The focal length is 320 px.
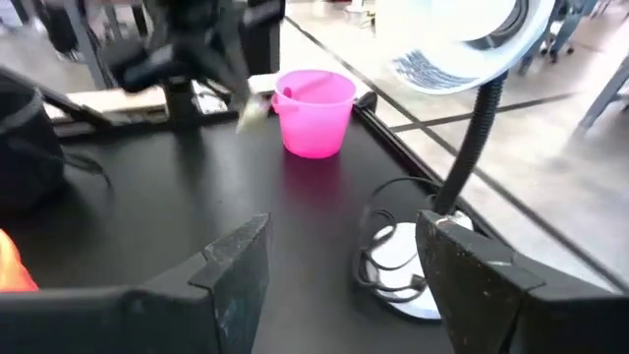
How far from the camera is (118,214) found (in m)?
0.45

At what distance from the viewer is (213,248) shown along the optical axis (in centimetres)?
7.6

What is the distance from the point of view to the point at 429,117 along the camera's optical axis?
2479mm

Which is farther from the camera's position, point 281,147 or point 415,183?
point 281,147

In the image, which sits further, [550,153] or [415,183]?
[550,153]

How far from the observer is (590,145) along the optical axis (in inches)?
91.69

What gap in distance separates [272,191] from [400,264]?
0.749 feet

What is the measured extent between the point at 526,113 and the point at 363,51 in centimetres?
173.6

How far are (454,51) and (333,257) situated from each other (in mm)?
277

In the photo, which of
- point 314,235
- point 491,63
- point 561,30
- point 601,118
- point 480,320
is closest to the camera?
point 480,320

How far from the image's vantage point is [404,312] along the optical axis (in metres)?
0.36

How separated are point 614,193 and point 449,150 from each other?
97.1cm

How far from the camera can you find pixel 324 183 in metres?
0.54

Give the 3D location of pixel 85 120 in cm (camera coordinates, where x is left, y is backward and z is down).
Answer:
(40.5, -56.3, -9.6)

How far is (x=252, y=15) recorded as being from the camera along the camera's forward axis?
0.31 m

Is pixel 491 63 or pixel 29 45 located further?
pixel 29 45

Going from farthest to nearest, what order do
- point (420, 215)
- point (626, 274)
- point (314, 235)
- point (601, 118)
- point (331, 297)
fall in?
point (601, 118), point (626, 274), point (314, 235), point (331, 297), point (420, 215)

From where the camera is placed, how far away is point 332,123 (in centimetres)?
53.4

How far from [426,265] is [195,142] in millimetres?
569

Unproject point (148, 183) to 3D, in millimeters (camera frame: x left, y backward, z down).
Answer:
(259, -503, 14)

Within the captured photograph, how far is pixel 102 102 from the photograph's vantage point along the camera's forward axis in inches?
26.08

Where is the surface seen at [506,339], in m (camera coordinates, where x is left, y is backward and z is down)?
(-0.039, -0.064, 0.033)

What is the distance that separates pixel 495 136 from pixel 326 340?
2450 millimetres
